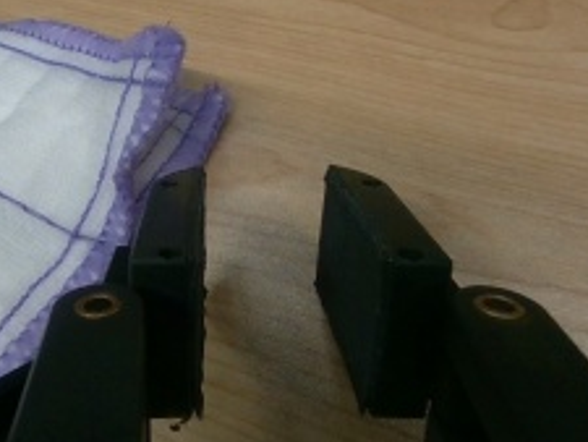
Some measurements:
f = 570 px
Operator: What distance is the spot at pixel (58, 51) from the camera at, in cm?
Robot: 13.1 cm
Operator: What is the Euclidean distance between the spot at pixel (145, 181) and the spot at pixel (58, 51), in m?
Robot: 0.043 m
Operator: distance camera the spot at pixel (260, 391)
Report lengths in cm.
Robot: 10.3 cm
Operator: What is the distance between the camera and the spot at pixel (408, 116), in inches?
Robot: 5.1 in
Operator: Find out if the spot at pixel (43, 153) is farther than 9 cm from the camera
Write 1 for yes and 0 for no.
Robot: 1
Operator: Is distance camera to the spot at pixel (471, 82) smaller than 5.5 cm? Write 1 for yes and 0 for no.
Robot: 0
